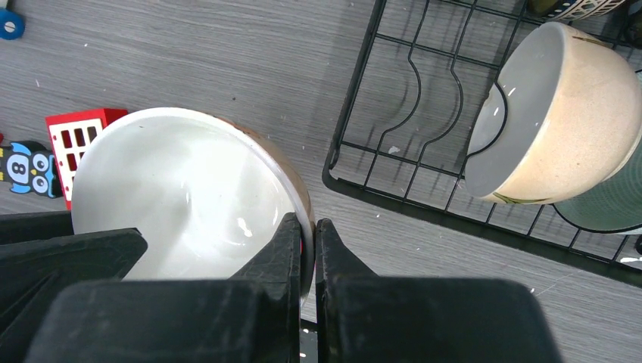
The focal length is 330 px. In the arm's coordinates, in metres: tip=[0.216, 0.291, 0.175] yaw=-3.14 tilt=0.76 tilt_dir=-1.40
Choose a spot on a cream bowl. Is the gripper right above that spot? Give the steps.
Cream bowl: at (560, 113)
Spot straight below the gripper: (339, 184)
Gap right in the image ≈ 0.119 m
Gap up in the image ≈ 0.052 m
Image right, in the arm's axes = (cos(yaw), sin(yaw)) = (cos(-3.14), sin(-3.14)) = (-1.000, -0.002)
Image up, in the arm's axes = (-sin(yaw), cos(yaw)) = (0.002, -1.000)
Move = gap right · image right + gap up · image up = 0.119 · (-1.000, -0.002) + 0.052 · (0.002, -1.000) = (-0.119, -0.052) m
Goal = tip + move = (0.216, 0.291) + (-0.119, -0.052) = (0.097, 0.239) m
Distance to move = √((-0.119)² + (-0.052)²) = 0.130 m
Lined up (within 0.02 m)? 0.130 ≥ 0.02, so no
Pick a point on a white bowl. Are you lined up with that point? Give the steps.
White bowl: at (182, 197)
Spot straight below the gripper: (339, 184)
Gap right in the image ≈ -0.071 m
Gap up in the image ≈ 0.009 m, ignoring height (the point only appears below the landing spot because of the viewpoint)
Image right, in the arm's axes = (cos(yaw), sin(yaw)) = (cos(-3.14), sin(-3.14)) = (-1.000, -0.002)
Image up, in the arm's axes = (-sin(yaw), cos(yaw)) = (0.002, -1.000)
Move = gap right · image right + gap up · image up = -0.071 · (-1.000, -0.002) + 0.009 · (0.002, -1.000) = (0.071, -0.009) m
Goal = tip + move = (0.216, 0.291) + (0.071, -0.009) = (0.287, 0.282) m
Distance to move = √(0.071² + (-0.009)²) = 0.072 m
Lined up (within 0.02 m)? 0.072 ≥ 0.02, so no
